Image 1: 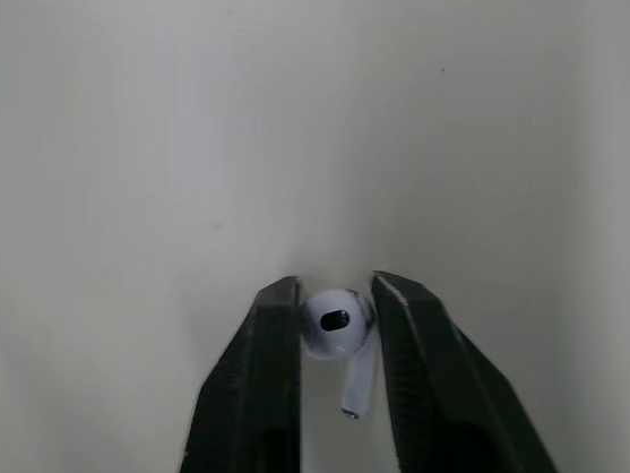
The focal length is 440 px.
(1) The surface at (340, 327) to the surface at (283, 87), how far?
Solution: It's about 56 millimeters.
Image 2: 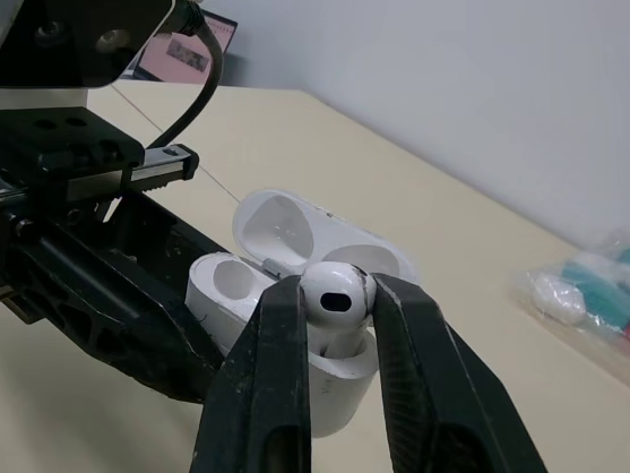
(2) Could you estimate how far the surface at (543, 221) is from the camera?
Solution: Around 659 millimeters.
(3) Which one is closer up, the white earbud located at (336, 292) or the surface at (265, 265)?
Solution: The white earbud located at (336, 292).
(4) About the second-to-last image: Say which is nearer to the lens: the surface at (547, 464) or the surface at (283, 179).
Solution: Looks like the surface at (547, 464).
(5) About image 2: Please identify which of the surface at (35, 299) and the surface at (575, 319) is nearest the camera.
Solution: The surface at (35, 299) is closer to the camera.
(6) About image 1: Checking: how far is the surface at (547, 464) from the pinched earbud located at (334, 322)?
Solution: About 47 millimeters.
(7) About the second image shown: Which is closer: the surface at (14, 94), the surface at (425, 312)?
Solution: That would be the surface at (425, 312).
